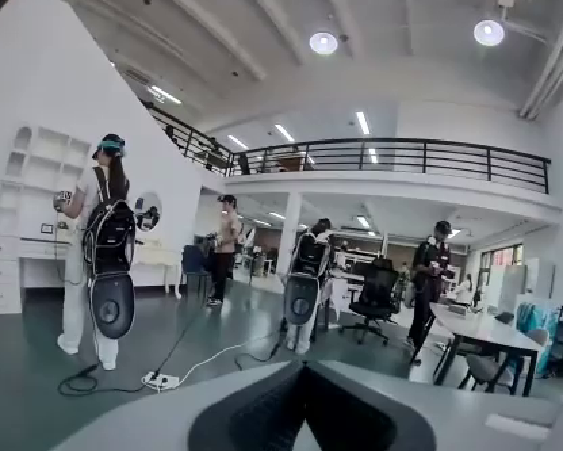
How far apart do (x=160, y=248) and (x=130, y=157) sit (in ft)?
4.430

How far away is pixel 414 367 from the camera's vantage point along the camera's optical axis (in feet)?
5.118

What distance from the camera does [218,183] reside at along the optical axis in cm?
593.0

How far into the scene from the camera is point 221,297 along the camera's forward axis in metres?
3.238

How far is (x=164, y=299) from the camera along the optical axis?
2689mm

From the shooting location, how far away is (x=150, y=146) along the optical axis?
2.832 m

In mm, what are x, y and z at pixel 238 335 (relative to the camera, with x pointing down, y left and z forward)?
(1194, 493, 2036)

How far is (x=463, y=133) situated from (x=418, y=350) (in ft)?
14.216

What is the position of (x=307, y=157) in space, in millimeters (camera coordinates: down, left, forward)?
(-1716, -642, 5109)

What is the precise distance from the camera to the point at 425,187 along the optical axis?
324.6 centimetres

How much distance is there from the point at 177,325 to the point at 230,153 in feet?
18.487

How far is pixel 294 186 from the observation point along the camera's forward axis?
481.3 centimetres

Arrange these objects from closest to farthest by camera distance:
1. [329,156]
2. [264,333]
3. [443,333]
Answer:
1. [264,333]
2. [443,333]
3. [329,156]

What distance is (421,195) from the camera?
10.713ft

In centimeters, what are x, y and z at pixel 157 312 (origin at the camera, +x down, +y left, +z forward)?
(101.5, 155.9, 220.0)

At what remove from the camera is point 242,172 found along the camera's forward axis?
637.4cm

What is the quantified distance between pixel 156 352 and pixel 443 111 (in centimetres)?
620.9

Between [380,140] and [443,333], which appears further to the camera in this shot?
[380,140]

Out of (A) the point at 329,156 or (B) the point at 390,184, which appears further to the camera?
(A) the point at 329,156

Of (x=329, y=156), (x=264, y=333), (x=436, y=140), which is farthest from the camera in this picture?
(x=329, y=156)

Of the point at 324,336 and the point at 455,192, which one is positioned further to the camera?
the point at 455,192

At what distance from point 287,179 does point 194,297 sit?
10.618 ft

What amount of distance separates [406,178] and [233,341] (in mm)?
3828
